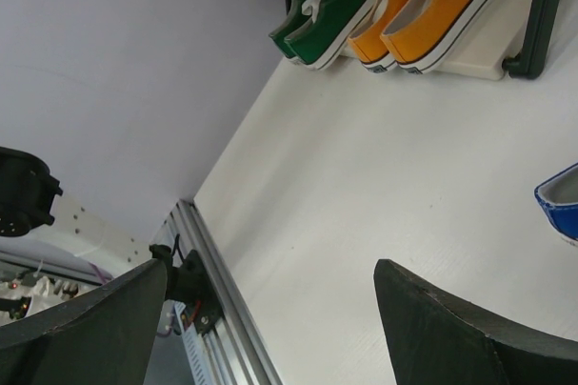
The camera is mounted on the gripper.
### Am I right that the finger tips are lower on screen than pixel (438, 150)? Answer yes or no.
Yes.

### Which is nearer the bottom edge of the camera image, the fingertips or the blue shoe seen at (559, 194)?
The fingertips.

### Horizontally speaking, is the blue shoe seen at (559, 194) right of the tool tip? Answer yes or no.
Yes.

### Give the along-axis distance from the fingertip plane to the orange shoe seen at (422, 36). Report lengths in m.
About 0.36 m.

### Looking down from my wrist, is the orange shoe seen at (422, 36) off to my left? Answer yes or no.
No.

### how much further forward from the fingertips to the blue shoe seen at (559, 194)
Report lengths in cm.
About 11 cm.

